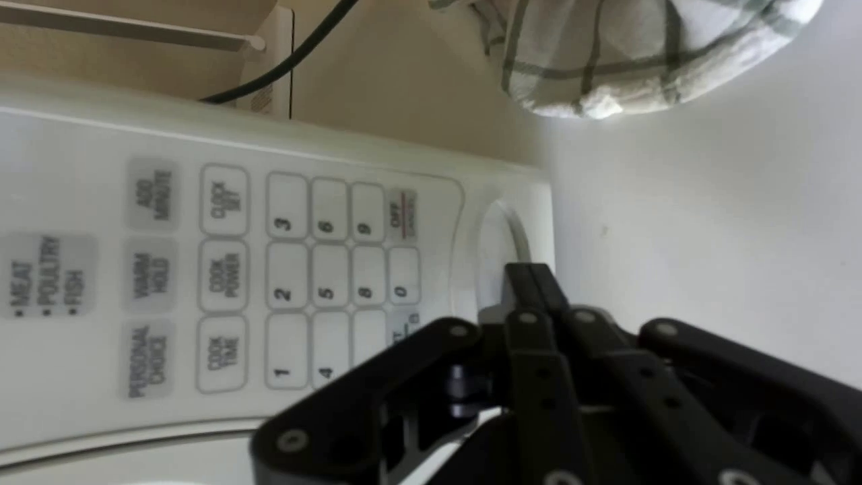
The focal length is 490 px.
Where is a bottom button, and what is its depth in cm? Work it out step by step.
Pixel: (223, 359)
Endpoints: (221, 317), (221, 391)
Apparent size = 391 − 317 = 74 px
Actual size ≈ 1.8 cm
Depth = focal length × actual size ÷ apparent size = 490 × 1.8 ÷ 74 = 11.9 cm
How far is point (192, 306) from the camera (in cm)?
11.9
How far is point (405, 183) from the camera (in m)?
0.159
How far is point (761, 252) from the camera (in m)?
0.153
